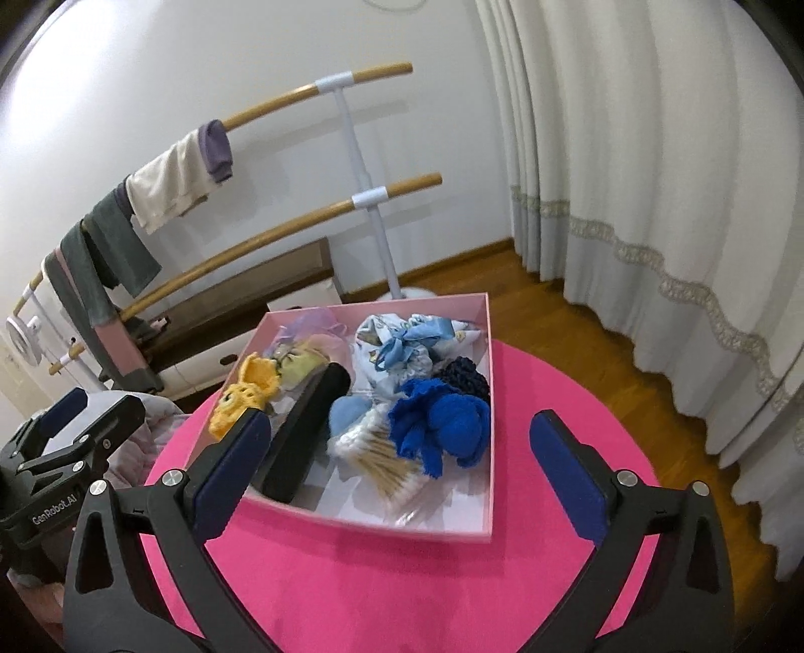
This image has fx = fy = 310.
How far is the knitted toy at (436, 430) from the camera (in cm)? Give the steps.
Physical size ≈ 6.4 cm
Edge pixels: (421, 462), (457, 390)
Size in the image = sqrt((457 - 421)^2 + (462 - 390)^2) = 80 px
Distance from the camera = focal length * physical size / size in the image = 310 * 6.4 / 80 = 24.8 cm
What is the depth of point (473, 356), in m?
0.331
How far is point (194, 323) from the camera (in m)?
1.246
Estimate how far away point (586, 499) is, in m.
0.067
